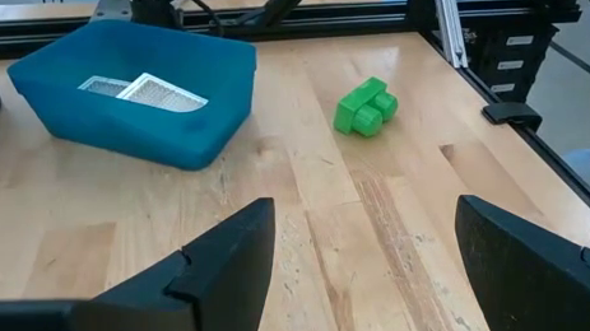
**How big is the sideways gap from the hand to the teal bin located at x=119, y=50, and which way? Reply in plain English.**
Something like 23.0 cm left.

**What is the remaining forward travel for the fingers to reach the teal bin located at x=119, y=50? Reply in plain English.**
34.5 cm from the fingertips.

**How far is the green plastic block located at x=367, y=107 from the end effector fingertips? Reply in plain English.**
roughly 28.8 cm

